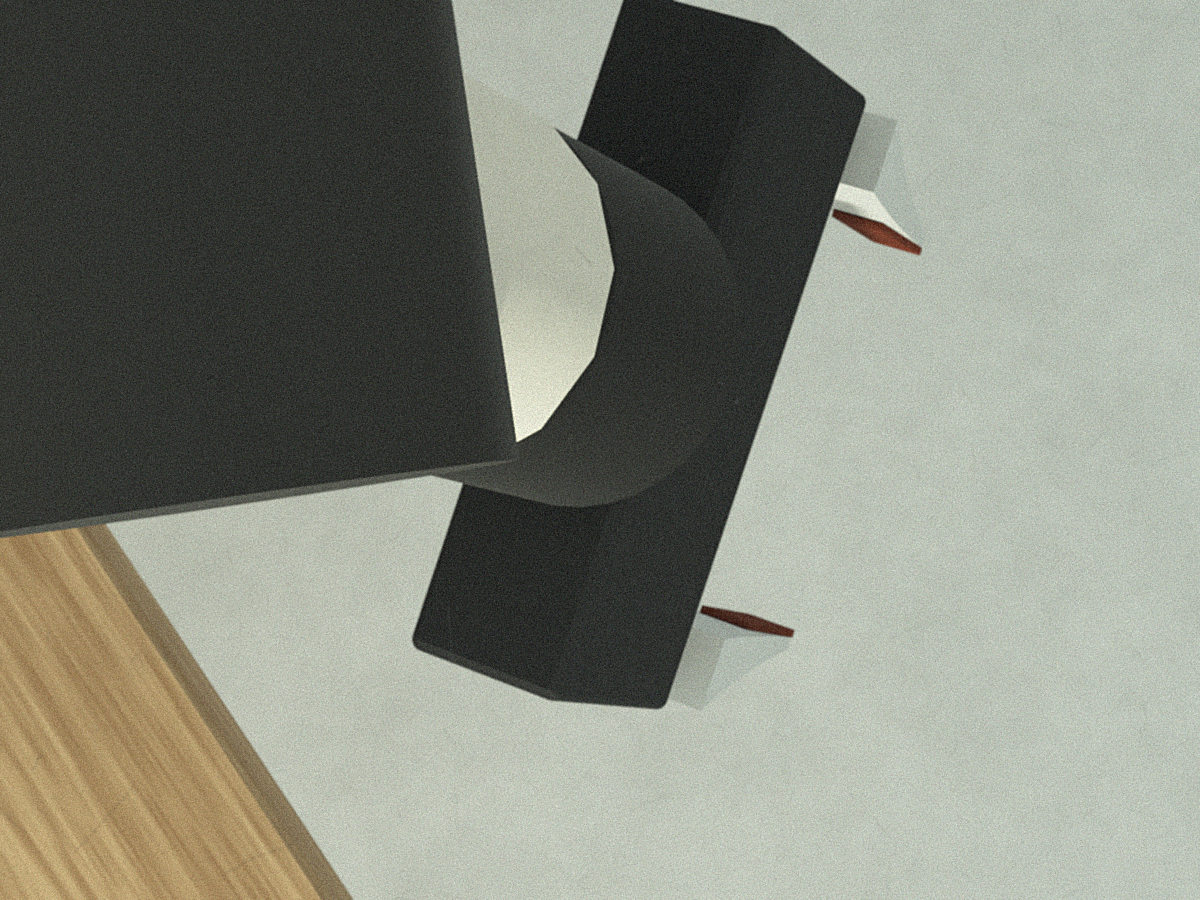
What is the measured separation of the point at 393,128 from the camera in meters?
0.30

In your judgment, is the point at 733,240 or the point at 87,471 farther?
the point at 733,240

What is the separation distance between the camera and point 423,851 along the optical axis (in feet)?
4.87

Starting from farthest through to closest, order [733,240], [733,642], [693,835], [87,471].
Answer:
[693,835]
[733,642]
[733,240]
[87,471]

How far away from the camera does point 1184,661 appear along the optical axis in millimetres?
1484

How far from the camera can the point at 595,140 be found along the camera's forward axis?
446 millimetres

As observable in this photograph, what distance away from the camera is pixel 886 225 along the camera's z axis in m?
0.53

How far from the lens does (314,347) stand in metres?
0.29

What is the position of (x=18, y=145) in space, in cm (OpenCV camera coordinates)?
(-6.1, -3.2, 29.2)

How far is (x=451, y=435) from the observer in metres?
0.31

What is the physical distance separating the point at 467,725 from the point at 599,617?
1.05 meters

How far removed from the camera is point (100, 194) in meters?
0.29

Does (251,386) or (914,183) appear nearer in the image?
(251,386)

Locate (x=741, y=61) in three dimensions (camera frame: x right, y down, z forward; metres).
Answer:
(0.022, -0.061, 0.438)

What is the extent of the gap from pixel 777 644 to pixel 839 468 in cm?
94.6

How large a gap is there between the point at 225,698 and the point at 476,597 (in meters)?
1.06

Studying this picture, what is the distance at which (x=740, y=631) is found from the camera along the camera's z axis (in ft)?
1.71

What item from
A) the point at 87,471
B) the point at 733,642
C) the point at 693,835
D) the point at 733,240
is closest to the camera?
the point at 87,471

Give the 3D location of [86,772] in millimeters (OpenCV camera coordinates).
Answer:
(-120, 75, 650)

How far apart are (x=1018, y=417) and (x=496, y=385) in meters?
1.19

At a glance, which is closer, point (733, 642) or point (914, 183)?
point (733, 642)

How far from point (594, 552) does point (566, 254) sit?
0.275 ft

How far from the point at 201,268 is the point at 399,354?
0.080 ft
